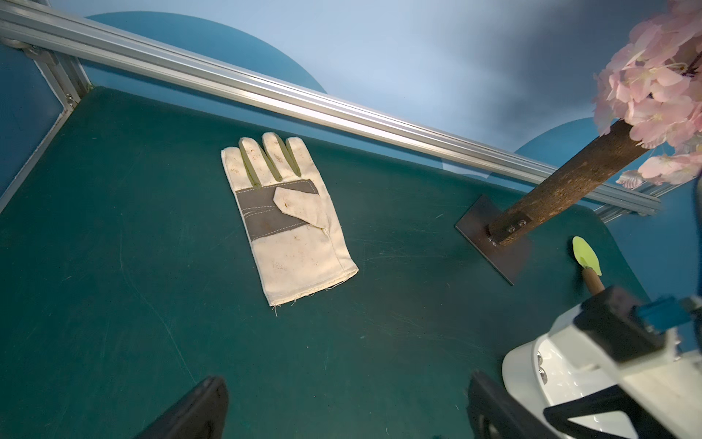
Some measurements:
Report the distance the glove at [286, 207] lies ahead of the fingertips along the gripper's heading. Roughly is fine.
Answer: 26 cm
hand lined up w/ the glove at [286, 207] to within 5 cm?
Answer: no
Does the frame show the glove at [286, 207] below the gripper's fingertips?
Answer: no
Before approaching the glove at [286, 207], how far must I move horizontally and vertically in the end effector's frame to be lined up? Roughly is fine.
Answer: left 9 cm / down 4 cm
